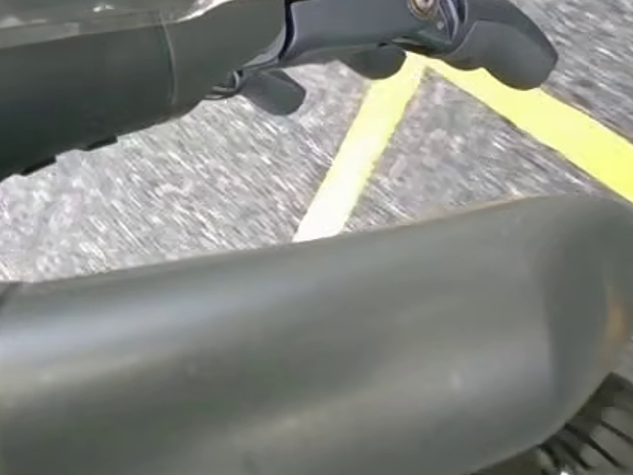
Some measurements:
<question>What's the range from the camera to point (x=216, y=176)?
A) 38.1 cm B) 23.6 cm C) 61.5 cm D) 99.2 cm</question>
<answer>C</answer>
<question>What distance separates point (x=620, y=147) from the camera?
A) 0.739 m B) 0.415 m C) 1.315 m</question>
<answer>B</answer>
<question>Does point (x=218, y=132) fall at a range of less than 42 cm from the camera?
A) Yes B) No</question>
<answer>B</answer>
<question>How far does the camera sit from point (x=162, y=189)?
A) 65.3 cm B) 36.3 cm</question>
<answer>A</answer>
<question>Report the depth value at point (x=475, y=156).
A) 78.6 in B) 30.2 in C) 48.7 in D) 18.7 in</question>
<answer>D</answer>
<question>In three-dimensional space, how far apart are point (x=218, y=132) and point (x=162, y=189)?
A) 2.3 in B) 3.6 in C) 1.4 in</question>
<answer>B</answer>
